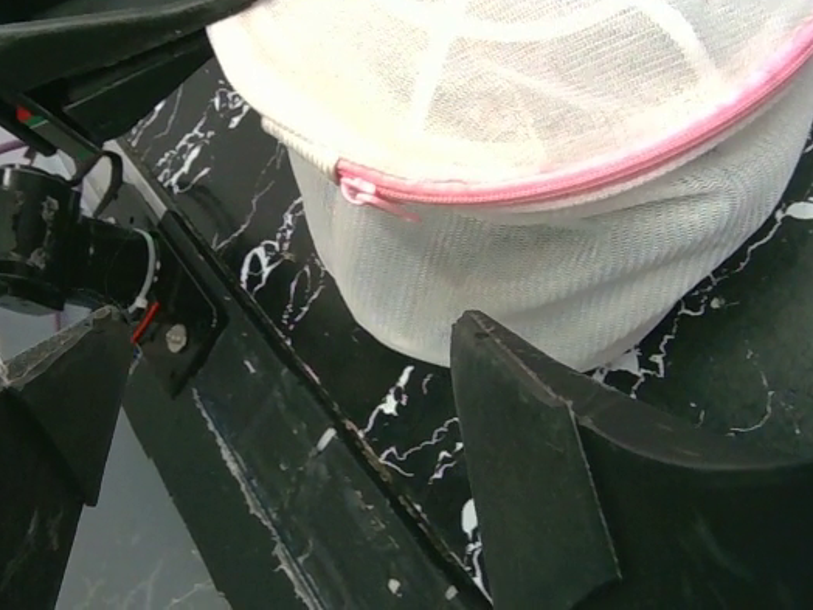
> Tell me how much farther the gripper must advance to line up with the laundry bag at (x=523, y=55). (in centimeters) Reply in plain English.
Depth-wise, along the approach, the laundry bag at (x=523, y=55) lies in front of the fingers by 5.2 cm.
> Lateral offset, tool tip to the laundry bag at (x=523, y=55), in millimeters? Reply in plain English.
The lateral move that lines the hand up with the laundry bag at (x=523, y=55) is 56 mm right.
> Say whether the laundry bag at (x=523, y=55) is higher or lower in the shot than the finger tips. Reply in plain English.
In the shot, the laundry bag at (x=523, y=55) appears higher than the finger tips.
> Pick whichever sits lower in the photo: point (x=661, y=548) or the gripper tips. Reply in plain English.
In the photo, point (x=661, y=548) appears lower than the gripper tips.
